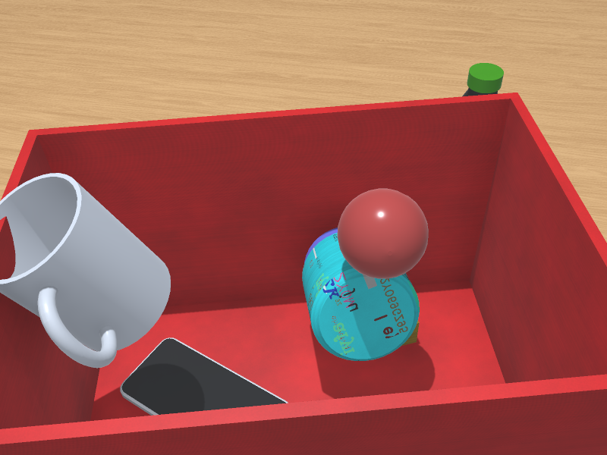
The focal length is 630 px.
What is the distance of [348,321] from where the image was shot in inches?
19.47

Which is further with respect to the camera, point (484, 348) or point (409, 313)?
point (484, 348)

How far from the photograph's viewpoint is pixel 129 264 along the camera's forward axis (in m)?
0.408

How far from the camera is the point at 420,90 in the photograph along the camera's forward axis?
89.6 cm

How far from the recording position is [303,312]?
61.7 centimetres

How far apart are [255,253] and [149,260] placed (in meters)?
0.163

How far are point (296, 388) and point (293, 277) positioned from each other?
0.359ft

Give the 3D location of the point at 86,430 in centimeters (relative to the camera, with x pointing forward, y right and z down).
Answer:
(30.0, -10.4, 9.7)

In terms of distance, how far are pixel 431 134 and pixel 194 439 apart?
0.308m

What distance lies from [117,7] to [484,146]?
84.6 cm

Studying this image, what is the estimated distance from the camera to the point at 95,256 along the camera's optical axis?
381 millimetres

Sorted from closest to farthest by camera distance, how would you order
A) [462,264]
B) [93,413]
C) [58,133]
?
[58,133] < [93,413] < [462,264]

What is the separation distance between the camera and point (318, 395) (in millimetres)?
551

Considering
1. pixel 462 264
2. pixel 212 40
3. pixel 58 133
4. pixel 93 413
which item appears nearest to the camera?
pixel 58 133

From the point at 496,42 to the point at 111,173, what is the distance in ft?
2.323

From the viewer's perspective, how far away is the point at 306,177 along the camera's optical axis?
525 mm

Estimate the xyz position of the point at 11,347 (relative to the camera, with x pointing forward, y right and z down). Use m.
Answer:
(0.403, -0.188, 0.077)

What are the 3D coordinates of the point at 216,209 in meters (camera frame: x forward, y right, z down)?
(0.542, -0.075, -0.015)

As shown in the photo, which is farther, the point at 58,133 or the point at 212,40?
the point at 212,40

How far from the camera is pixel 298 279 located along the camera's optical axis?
0.615m

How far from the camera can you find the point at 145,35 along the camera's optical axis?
1047mm

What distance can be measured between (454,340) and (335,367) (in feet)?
0.377
